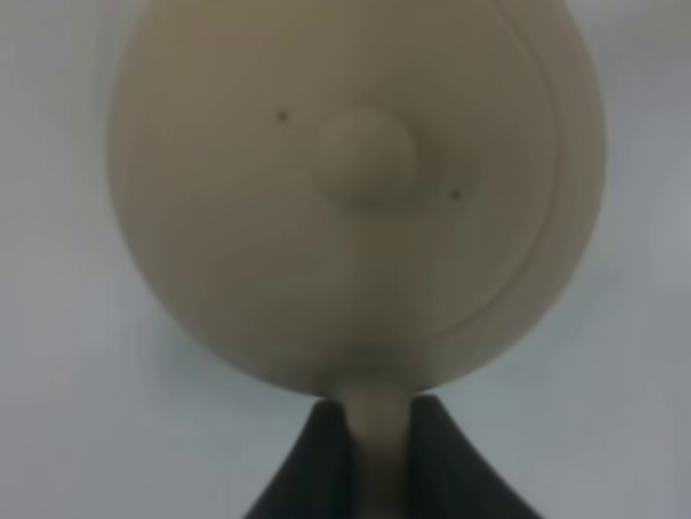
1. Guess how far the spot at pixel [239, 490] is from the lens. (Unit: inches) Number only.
8.1
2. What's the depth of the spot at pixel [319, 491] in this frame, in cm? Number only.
8.5
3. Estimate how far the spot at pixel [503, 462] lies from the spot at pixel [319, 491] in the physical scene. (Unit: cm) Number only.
14.5
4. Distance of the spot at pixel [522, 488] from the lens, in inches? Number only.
8.5
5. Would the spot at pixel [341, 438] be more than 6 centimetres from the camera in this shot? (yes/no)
yes
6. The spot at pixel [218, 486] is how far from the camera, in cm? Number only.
20.5
